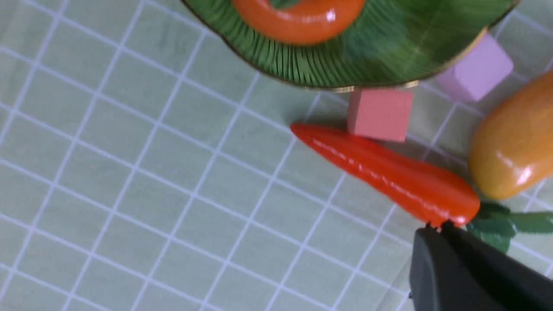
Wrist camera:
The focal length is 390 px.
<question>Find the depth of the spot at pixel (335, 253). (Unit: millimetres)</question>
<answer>312 millimetres.</answer>
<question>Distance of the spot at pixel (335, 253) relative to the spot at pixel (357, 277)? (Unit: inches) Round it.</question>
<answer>1 inch.</answer>
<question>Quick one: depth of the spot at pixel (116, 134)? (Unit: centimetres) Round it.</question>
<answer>29 centimetres.</answer>
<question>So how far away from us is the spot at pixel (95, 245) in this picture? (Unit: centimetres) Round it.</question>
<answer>30 centimetres.</answer>
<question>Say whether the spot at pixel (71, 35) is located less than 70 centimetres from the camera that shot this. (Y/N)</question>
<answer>Y.</answer>
